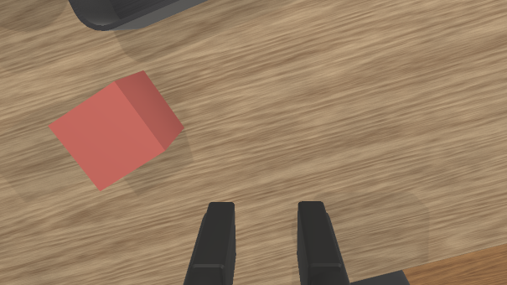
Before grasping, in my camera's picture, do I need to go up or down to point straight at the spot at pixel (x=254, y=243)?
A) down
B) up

A)

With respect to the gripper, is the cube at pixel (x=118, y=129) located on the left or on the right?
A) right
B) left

B)

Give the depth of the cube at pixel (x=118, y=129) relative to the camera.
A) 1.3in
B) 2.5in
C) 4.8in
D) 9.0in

D)

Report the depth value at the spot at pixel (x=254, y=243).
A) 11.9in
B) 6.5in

A)

